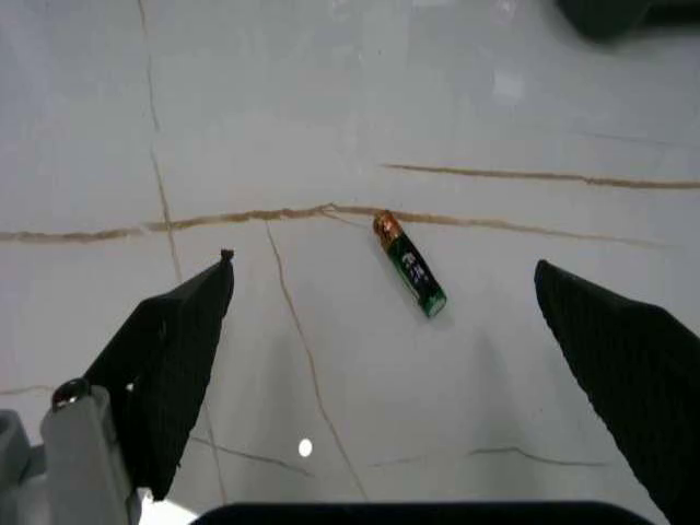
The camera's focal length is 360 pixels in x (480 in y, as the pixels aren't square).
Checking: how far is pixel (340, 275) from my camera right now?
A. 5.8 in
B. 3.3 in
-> A
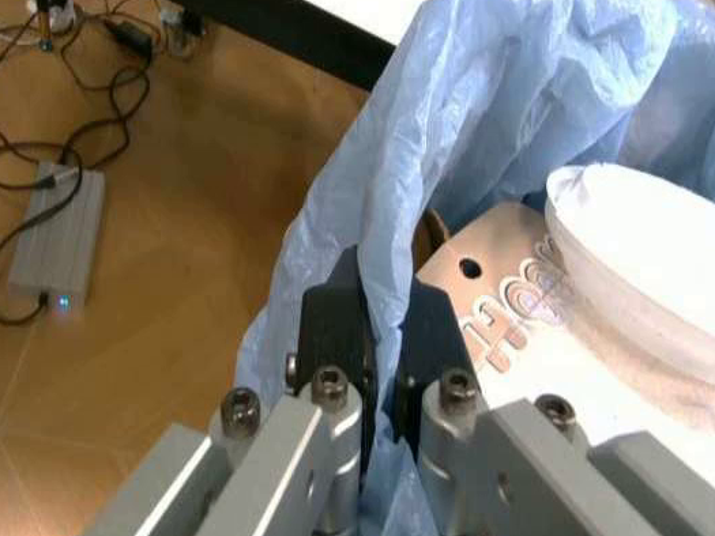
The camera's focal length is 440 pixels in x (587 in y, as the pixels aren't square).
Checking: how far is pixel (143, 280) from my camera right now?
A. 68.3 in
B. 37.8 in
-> B
